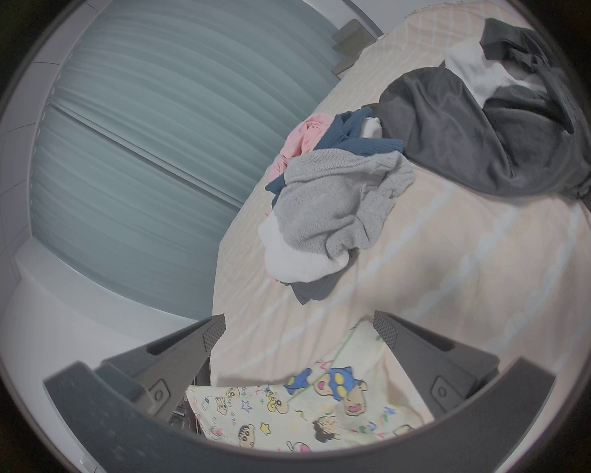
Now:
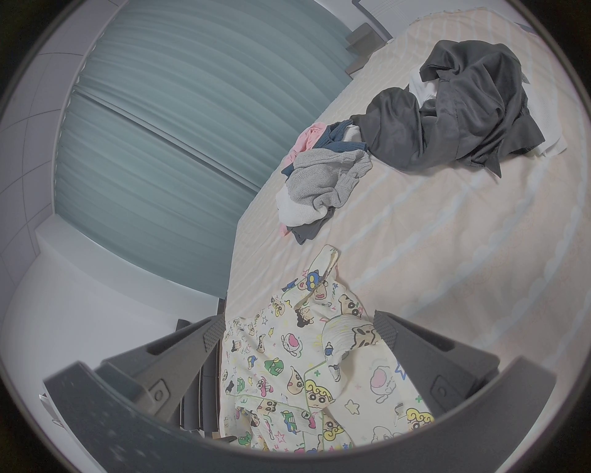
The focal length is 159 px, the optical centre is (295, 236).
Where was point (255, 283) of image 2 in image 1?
[241, 342]
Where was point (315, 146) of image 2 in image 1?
[318, 146]
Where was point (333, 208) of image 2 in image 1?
[357, 250]
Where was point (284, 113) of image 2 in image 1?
[267, 118]
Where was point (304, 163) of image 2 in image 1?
[304, 175]
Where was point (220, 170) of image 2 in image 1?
[197, 185]
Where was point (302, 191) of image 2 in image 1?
[305, 228]
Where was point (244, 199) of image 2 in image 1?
[226, 216]
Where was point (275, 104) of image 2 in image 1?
[256, 107]
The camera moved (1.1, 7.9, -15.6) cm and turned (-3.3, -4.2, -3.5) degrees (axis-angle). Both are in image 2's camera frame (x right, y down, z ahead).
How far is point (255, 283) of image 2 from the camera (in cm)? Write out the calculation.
Match in image 1: (241, 342)
Lens distortion: too large to triangulate
Estimated depth: about 53.7 cm
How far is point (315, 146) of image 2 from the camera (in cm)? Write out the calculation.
Match in image 1: (318, 146)
Lens distortion: too large to triangulate
Estimated depth: about 38.2 cm
